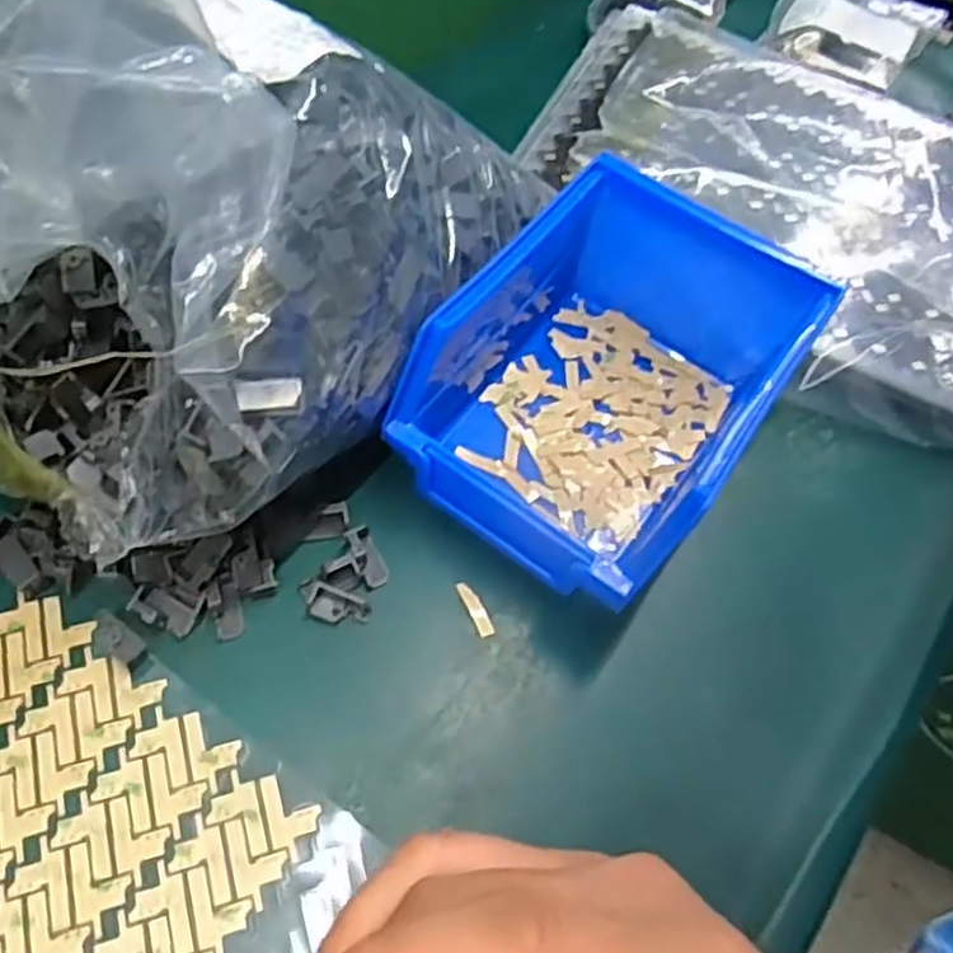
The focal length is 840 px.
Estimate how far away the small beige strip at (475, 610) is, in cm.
30.1
